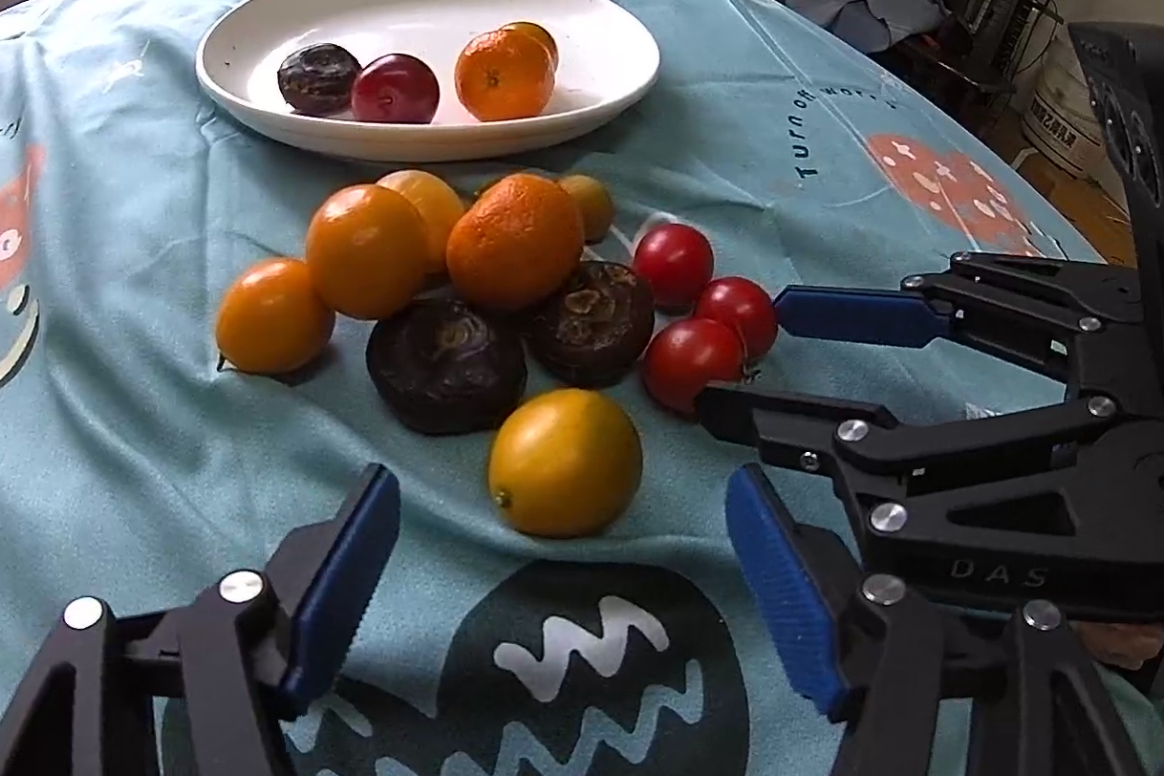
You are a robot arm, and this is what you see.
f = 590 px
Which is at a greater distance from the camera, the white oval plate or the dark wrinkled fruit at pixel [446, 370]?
the white oval plate
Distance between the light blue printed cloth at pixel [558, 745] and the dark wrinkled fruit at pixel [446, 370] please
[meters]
0.103 m
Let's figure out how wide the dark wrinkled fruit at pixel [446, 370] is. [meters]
0.045 m
